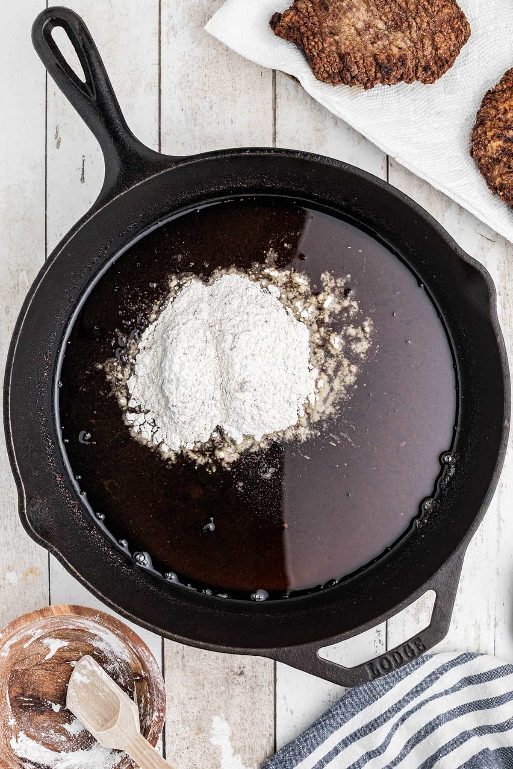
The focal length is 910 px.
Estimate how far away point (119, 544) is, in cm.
64.9
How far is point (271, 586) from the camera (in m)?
0.649
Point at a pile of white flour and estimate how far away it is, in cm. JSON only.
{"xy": [221, 366], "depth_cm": 61.4}
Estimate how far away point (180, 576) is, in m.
0.650
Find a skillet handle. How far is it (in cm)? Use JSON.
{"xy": [94, 100], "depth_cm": 56.4}
